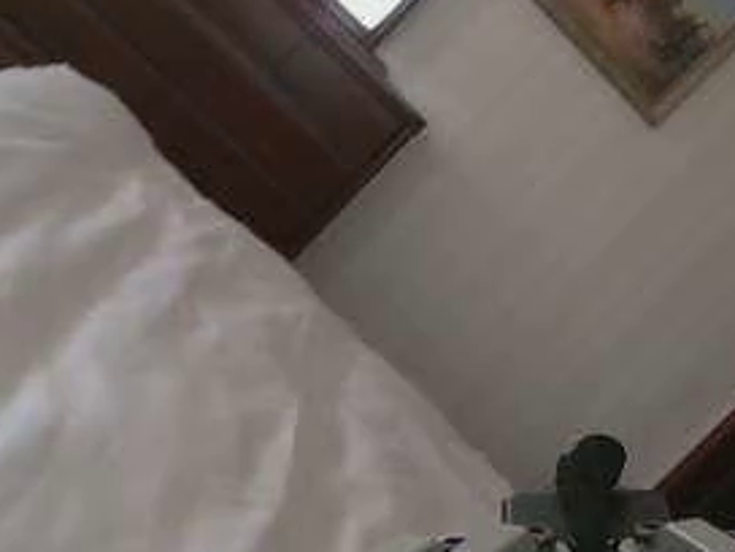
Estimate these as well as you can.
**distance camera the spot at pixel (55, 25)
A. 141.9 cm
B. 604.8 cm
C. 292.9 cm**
C. 292.9 cm

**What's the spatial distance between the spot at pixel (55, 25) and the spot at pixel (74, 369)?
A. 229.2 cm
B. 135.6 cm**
A. 229.2 cm

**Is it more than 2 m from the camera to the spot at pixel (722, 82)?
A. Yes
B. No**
A. Yes

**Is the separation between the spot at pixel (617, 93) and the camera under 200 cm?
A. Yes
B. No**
B. No

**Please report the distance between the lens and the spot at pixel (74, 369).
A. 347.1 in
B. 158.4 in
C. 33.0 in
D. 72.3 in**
C. 33.0 in

